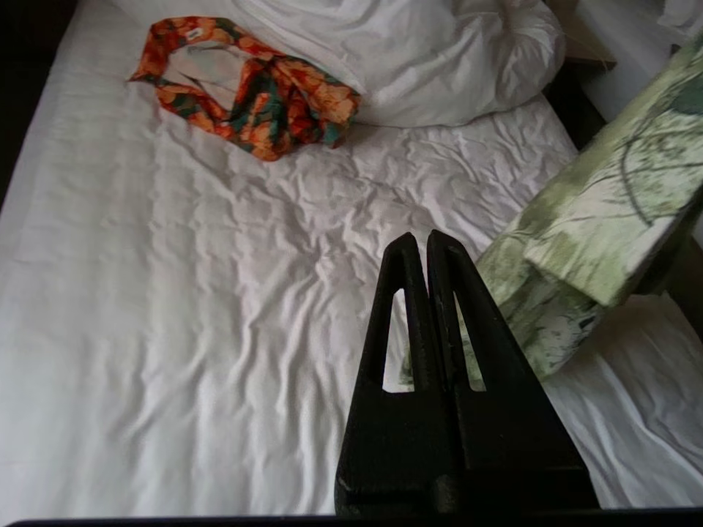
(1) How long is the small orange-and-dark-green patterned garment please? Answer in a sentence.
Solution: That's around 17.9 inches.
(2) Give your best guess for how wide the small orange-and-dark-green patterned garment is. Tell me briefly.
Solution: Around 8.0 inches across.
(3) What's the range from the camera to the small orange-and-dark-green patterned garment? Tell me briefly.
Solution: Roughly 33.8 inches from the viewpoint.
